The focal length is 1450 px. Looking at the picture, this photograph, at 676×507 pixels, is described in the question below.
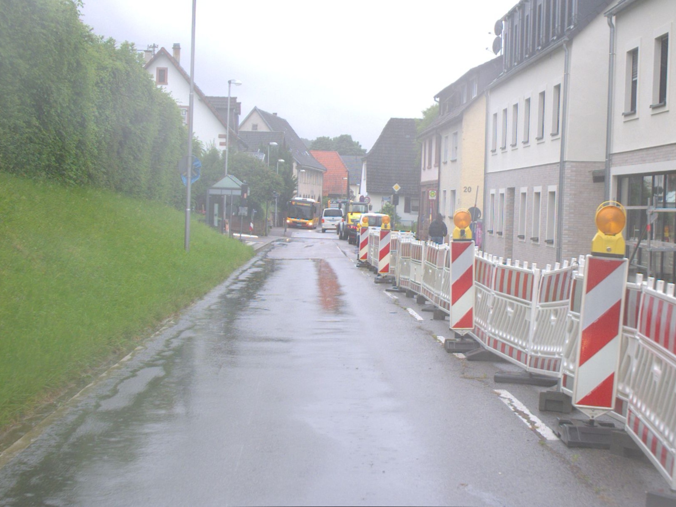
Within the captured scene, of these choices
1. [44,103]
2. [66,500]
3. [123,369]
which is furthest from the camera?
[44,103]

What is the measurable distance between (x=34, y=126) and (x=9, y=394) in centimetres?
2024

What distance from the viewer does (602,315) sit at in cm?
981

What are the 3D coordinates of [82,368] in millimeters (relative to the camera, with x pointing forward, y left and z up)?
(12674, 2233, -999)

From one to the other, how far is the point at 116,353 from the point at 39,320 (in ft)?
3.46

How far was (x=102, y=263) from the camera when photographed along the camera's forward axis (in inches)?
851

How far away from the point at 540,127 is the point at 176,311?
25.0 meters

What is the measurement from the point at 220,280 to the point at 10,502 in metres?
23.9

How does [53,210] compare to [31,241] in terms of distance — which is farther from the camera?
[53,210]

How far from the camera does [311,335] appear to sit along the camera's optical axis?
56.2 feet

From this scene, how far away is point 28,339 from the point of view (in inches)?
497

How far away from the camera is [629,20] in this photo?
1445 inches

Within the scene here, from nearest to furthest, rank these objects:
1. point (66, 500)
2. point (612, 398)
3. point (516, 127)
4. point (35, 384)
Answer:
1. point (66, 500)
2. point (612, 398)
3. point (35, 384)
4. point (516, 127)

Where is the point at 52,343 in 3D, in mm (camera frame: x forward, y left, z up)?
(12826, 2531, -792)

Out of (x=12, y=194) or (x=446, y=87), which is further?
(x=12, y=194)

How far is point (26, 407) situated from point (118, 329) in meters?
5.20

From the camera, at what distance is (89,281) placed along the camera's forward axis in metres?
18.7

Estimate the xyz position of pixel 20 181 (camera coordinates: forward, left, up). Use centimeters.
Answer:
(2533, 555, 124)

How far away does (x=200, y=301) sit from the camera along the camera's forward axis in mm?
24463

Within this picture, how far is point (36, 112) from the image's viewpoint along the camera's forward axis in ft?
98.2

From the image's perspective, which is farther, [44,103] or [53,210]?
[44,103]

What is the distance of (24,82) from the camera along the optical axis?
28.4m

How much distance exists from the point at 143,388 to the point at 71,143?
72.0 feet
